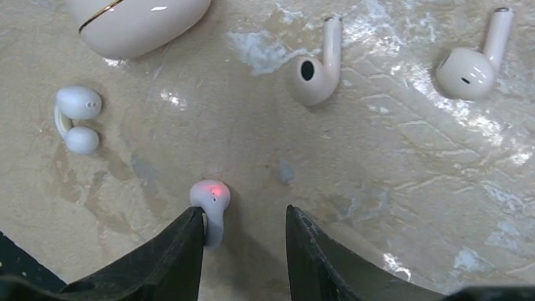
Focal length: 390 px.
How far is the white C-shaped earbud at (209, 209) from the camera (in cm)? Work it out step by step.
True size: about 2.7 cm
Opposite edges: (209, 180), (209, 247)
Size in pixels = 247 - 180 = 67 px
Distance = focal length * true size / size in pixels = 390 * 2.7 / 67 = 15.7 cm
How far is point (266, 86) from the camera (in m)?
0.147
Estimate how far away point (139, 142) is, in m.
0.162
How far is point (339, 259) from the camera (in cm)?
9.1
